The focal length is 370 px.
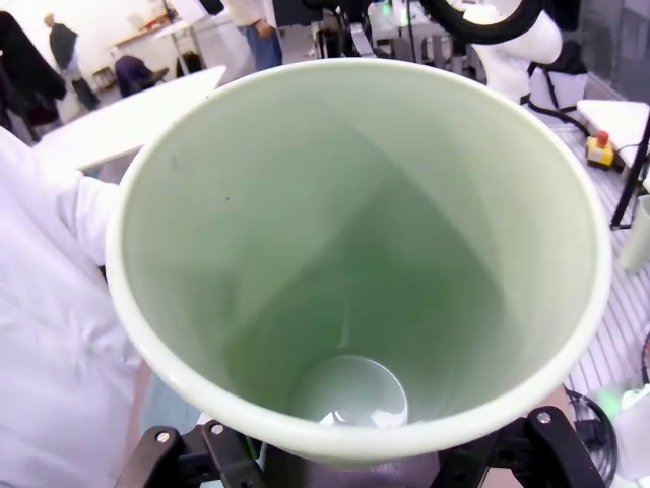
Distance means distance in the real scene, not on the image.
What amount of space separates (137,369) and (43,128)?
2883 millimetres

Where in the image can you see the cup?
[354,253]

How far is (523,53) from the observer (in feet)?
2.198

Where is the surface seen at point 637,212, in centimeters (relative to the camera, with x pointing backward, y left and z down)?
(-54.6, -62.4, -7.4)

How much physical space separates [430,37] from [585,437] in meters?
2.271

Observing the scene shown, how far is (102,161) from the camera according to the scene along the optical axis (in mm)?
1102

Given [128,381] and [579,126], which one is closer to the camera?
[128,381]

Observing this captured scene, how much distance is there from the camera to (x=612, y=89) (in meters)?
2.437

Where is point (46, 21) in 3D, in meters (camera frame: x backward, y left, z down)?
(-3.002, 3.495, -2.859)

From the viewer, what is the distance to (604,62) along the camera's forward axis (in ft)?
7.954

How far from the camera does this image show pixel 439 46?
2203 mm

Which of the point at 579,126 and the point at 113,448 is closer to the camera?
the point at 113,448

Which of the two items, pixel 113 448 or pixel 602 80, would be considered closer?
pixel 113 448

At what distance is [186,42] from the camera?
346.4 cm

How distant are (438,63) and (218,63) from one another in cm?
250.5

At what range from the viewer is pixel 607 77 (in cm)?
244.9

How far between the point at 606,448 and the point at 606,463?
2.3 centimetres

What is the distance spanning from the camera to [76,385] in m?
0.408
